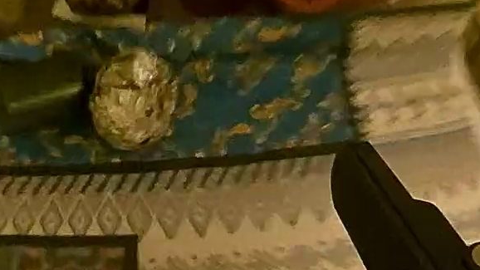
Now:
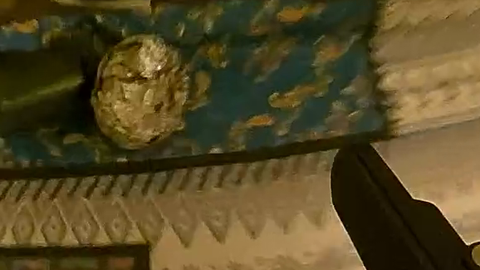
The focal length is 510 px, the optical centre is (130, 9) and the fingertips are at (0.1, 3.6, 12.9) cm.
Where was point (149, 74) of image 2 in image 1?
[141, 83]
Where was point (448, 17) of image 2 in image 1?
[417, 40]
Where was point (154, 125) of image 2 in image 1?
[145, 128]
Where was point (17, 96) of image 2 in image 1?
[22, 99]
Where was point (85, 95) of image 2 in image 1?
[84, 100]
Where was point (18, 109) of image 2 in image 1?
[24, 111]
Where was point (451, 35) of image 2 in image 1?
[420, 57]
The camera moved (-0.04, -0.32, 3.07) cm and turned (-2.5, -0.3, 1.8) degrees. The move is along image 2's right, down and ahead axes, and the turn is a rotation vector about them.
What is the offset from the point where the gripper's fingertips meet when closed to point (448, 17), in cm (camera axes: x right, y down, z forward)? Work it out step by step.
Match in image 1: (417, 40)
Lens distortion: too large to triangulate
Depth by eye ~ 24.6 cm
Right of the camera ~ 17.8 cm
Down from the camera ~ 0.4 cm
Offset = (right, down, depth) - fingertips = (17.8, 0.4, 24.6) - (0.1, 3.6, 12.9) = (17.7, -3.2, 11.7) cm
Would closing now pinch that exact spot? no
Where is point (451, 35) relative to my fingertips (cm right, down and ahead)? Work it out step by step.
Match in image 1: (420, 57)
Lens distortion: too large to triangulate
Depth by eye ~ 25.3 cm
Right of the camera ~ 18.6 cm
Down from the camera ~ 1.5 cm
Offset = (right, down, depth) - fingertips = (18.6, 1.5, 25.3) - (0.1, 3.6, 12.9) = (18.5, -2.1, 12.4) cm
Would closing now pinch that exact spot? no
